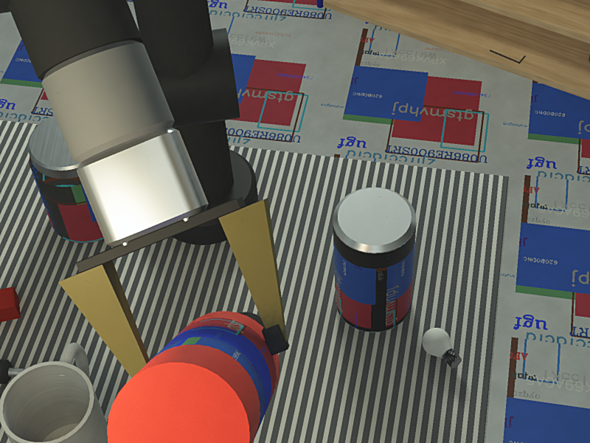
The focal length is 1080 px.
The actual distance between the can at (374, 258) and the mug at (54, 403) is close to 27.7 centimeters.
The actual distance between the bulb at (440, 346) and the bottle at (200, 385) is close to 47.5 centimeters.
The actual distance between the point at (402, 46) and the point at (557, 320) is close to 74.8 centimeters.
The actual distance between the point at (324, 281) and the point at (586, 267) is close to 111.0 centimeters.
